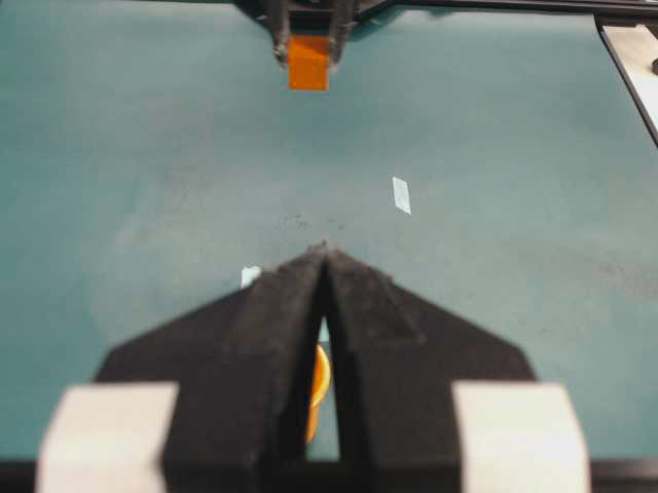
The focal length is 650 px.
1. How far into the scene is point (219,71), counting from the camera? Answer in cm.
61.3 cm
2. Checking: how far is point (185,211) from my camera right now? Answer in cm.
48.6 cm
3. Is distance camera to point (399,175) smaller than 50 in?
yes
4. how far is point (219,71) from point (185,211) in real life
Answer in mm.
187 mm
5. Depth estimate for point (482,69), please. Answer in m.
0.639 m
